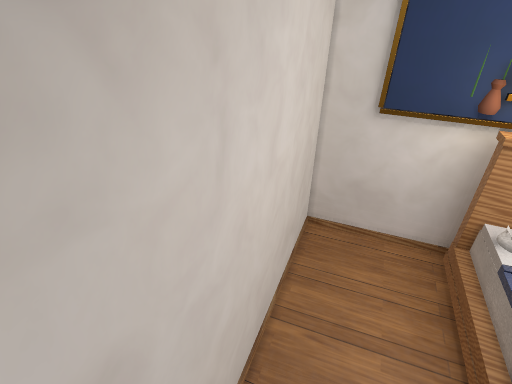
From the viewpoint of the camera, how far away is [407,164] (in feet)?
9.290

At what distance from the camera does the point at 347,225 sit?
335.6cm

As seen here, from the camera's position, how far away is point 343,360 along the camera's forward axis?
2.143 meters

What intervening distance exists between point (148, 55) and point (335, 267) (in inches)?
105.95

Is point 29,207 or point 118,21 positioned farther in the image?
point 118,21

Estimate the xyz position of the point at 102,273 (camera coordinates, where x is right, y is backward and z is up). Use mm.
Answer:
(-306, -611, -162)

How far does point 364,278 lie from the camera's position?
2.804 metres

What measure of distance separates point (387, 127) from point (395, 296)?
4.852ft

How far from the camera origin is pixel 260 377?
2032mm

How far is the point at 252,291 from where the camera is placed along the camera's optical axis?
1.807 meters

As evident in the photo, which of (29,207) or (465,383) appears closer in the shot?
(29,207)

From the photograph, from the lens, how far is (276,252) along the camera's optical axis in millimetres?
2253

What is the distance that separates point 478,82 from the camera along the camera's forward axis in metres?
2.310

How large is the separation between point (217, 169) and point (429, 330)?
7.524 ft

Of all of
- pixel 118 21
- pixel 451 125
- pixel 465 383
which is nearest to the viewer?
pixel 118 21

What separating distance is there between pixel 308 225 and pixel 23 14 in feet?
10.717

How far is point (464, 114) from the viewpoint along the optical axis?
2.441 metres

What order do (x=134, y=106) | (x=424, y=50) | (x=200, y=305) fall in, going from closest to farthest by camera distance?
(x=134, y=106)
(x=200, y=305)
(x=424, y=50)

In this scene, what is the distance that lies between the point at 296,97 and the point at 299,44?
29.6 cm

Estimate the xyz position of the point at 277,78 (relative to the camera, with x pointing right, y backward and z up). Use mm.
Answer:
(100, -1424, 527)

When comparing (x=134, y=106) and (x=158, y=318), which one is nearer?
(x=134, y=106)

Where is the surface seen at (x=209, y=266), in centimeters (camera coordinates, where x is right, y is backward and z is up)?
(-17.0, -111.8, -27.2)

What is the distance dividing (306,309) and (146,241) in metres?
2.074
